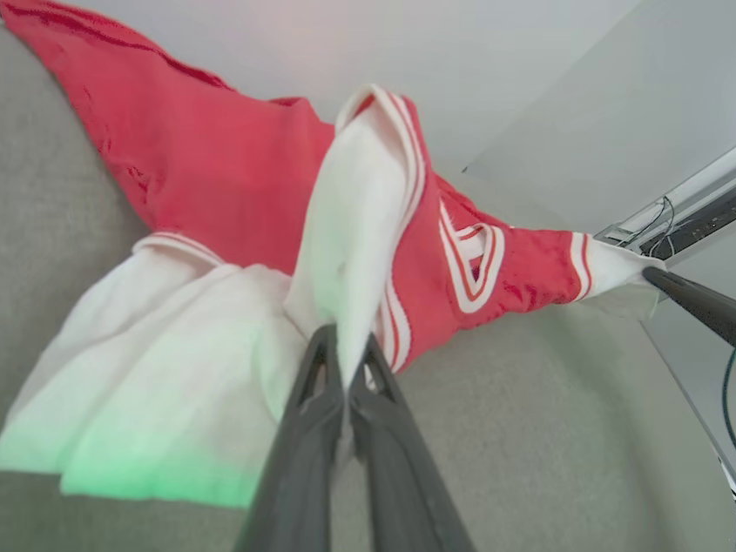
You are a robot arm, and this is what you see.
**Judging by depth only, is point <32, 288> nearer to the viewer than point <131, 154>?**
yep

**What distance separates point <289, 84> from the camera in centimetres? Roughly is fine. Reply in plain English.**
In camera coordinates, point <289, 84> has a depth of 42 cm.

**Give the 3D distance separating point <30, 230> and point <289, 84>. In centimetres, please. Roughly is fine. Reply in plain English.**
Point <30, 230> and point <289, 84> are 31 cm apart.

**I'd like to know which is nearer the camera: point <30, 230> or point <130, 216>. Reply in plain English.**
Of point <30, 230> and point <130, 216>, nearest the camera position is point <30, 230>.

